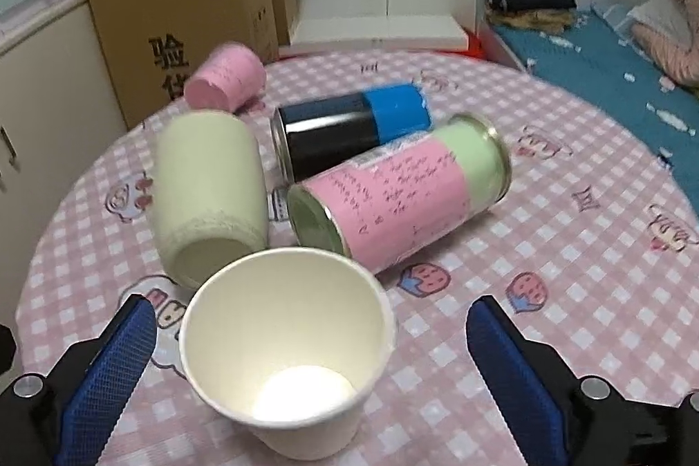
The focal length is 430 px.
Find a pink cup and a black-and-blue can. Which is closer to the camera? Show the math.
Pink cup: at (233, 73), depth ≈ 41.3 cm
Black-and-blue can: at (317, 136), depth ≈ 29.0 cm
Comparison: 29.0 < 41.3
Answer: black-and-blue can
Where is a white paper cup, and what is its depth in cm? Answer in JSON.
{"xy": [272, 332], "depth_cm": 16.9}
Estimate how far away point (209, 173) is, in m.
0.244
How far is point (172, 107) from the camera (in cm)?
47.5
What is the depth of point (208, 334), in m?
0.150
